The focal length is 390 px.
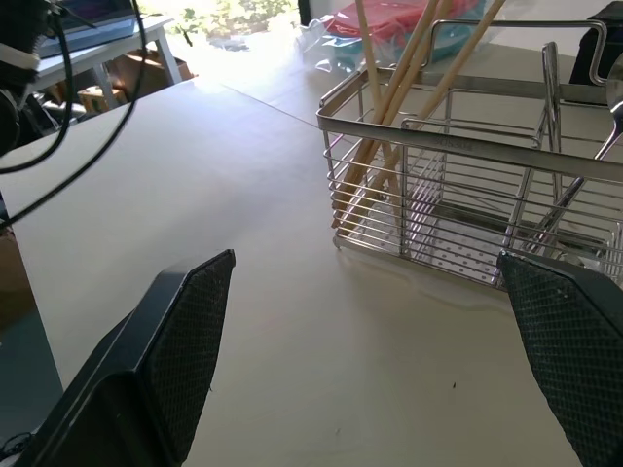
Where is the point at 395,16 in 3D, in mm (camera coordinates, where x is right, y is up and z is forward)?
(139, 344, 600)

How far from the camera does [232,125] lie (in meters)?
0.591

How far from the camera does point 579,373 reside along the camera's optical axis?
69mm

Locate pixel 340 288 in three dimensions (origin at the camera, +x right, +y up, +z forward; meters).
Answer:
(0.028, -0.047, 0.325)

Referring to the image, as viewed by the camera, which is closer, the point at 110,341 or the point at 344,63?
the point at 110,341

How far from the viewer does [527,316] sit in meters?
0.087

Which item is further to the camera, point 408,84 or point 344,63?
point 344,63

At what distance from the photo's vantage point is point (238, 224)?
0.407 metres

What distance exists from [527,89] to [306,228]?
22.0cm

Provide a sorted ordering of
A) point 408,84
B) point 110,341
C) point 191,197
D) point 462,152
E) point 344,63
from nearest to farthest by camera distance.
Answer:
point 110,341 → point 462,152 → point 408,84 → point 191,197 → point 344,63

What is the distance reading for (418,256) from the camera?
331mm

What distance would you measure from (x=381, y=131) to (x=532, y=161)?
0.272 ft

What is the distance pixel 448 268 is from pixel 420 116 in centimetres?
12.5

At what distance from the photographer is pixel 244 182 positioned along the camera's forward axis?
466 millimetres

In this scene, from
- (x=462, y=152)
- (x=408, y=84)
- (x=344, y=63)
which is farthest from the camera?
(x=344, y=63)

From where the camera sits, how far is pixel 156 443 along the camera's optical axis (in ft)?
0.206

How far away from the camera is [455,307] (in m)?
0.291

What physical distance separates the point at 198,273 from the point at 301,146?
17.81 inches

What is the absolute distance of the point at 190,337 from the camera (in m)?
0.071

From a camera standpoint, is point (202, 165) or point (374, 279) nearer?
point (374, 279)

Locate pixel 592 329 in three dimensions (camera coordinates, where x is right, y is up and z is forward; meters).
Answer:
(0.050, -0.017, 0.066)

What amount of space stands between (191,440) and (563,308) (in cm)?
7.5

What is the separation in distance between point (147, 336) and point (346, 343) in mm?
238
